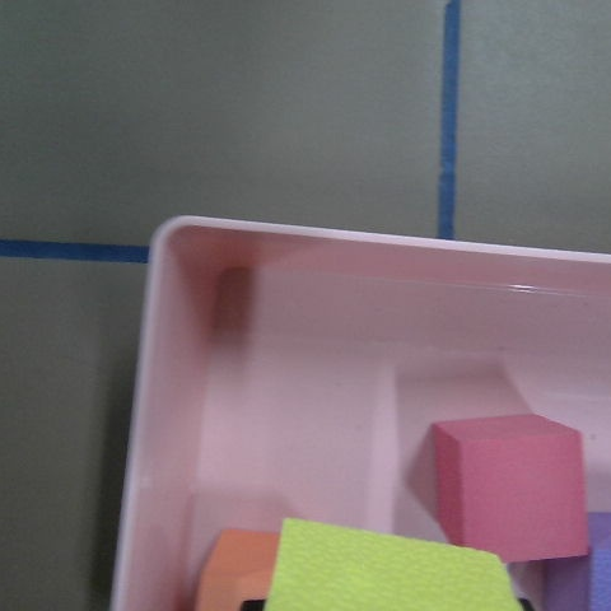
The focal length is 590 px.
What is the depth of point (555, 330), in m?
0.348
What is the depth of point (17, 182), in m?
0.342
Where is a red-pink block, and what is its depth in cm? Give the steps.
Pixel: (509, 470)
Opposite edges: (438, 493), (584, 483)
Size in pixels = sqrt((584 - 438)^2 + (493 - 483)^2) = 146 px
Actual size ≈ 7.6 cm
Depth = focal length * actual size / size in pixels = 590 * 7.6 / 146 = 30.7 cm
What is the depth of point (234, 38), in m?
0.352
